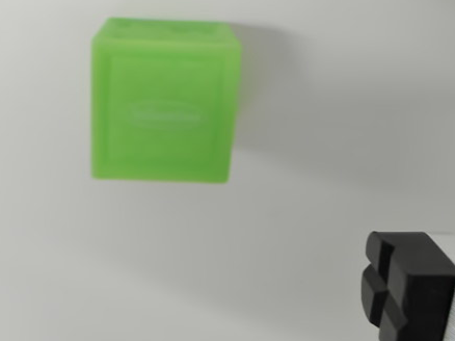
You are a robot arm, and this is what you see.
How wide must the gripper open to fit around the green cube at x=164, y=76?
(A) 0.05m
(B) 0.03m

(A)

